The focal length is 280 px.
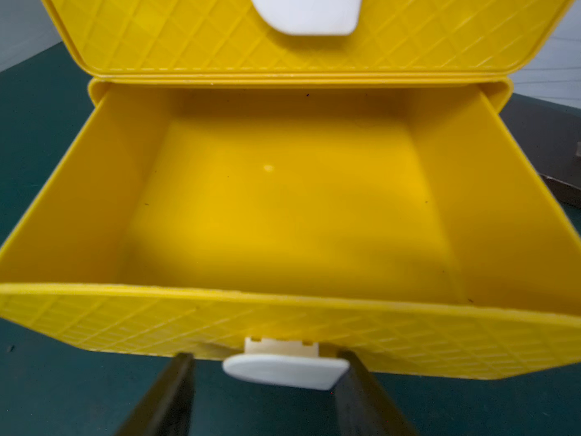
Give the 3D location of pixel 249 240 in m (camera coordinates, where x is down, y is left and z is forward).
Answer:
(0.012, 0.025, 0.159)

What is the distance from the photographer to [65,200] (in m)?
0.105

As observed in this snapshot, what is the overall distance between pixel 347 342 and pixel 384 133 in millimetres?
160

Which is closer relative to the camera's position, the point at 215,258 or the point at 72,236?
the point at 72,236

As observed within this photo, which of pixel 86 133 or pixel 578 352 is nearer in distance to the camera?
pixel 578 352

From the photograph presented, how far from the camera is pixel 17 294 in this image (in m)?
0.067

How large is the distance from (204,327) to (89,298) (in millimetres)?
33

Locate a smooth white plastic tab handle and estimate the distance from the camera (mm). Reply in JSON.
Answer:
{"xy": [283, 370], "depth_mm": 90}

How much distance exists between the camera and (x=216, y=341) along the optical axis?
0.094 meters

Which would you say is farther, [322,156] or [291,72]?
[322,156]

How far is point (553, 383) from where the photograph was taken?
0.719 feet

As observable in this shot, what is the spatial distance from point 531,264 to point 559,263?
0.010 m

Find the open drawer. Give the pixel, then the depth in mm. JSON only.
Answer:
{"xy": [281, 211], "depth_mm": 170}

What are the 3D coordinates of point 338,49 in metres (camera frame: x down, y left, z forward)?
(-0.062, -0.018, 0.113)

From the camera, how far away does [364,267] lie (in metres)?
0.156

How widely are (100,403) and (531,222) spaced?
248mm

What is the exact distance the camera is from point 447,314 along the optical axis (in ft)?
0.245

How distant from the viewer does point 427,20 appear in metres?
0.109

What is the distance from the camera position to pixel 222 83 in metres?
0.119
